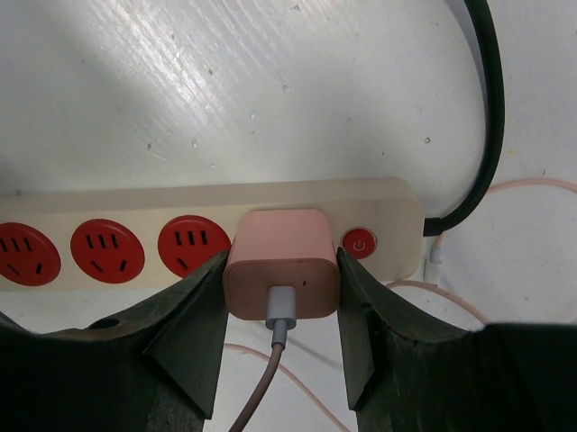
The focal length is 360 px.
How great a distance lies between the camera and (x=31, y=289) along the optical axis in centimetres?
19.1

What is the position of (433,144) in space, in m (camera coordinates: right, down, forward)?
(0.069, -0.035, 0.176)

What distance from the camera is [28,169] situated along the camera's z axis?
7.47 inches

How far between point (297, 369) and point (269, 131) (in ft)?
0.548

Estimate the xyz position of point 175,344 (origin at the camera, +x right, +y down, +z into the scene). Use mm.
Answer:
(-27, 29, 78)

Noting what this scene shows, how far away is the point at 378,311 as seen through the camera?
0.082 metres

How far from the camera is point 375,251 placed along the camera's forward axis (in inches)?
6.70

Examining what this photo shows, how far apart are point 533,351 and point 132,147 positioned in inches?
7.49

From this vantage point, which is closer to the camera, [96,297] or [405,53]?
[405,53]

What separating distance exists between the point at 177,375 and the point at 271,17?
14.5 centimetres

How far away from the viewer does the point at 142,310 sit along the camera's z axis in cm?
8.4

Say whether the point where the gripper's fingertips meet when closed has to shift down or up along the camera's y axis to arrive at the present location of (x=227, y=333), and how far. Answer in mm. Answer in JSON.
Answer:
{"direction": "down", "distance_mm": 61}

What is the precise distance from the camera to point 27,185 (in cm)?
19.5

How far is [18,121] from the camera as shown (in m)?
0.178

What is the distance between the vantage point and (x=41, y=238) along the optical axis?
0.571ft

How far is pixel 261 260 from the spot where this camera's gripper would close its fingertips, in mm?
26

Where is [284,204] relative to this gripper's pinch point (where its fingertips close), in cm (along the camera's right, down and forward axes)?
(0.0, -2.3, 1.4)

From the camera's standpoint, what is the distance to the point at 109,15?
6.16 inches

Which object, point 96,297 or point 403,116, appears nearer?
point 403,116

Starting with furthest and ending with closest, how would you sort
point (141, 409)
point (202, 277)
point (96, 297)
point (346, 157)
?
point (96, 297), point (346, 157), point (202, 277), point (141, 409)

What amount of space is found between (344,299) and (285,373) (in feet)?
0.532

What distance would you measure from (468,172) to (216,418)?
0.833 feet

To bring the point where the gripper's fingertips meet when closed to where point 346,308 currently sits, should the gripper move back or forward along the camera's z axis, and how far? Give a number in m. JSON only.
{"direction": "back", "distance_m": 0.038}

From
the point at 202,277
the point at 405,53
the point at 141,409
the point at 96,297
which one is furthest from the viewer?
the point at 96,297

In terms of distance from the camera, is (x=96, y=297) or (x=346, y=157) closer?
(x=346, y=157)

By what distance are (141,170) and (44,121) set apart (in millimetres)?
53

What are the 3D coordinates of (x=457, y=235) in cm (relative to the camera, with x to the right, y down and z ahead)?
(9.1, 1.2, 19.8)
